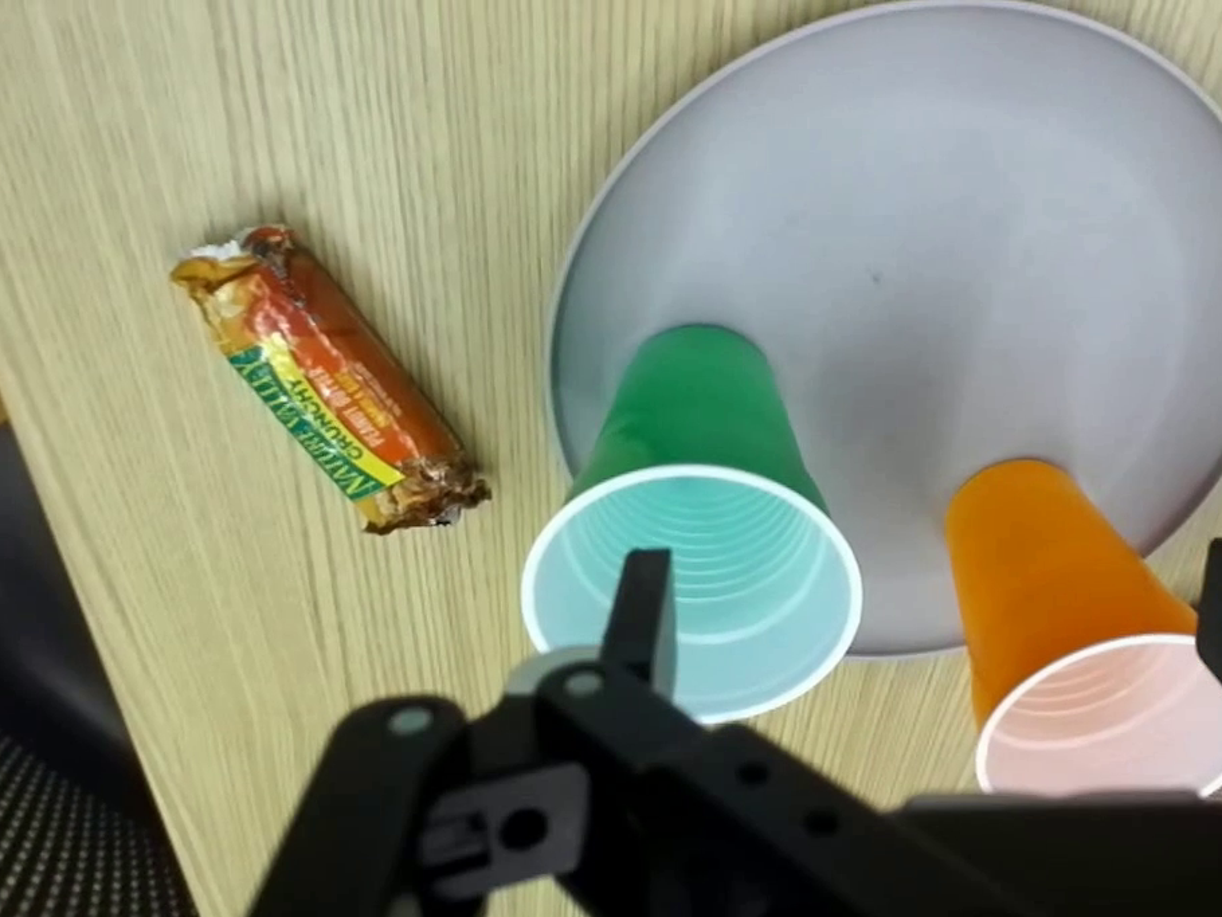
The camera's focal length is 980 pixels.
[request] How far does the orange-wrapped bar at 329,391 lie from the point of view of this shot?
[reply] around 13.0 inches
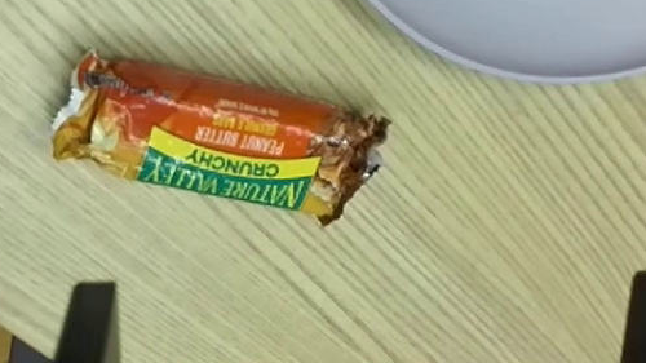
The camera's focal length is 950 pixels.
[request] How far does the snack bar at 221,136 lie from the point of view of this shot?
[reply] around 13.3 inches
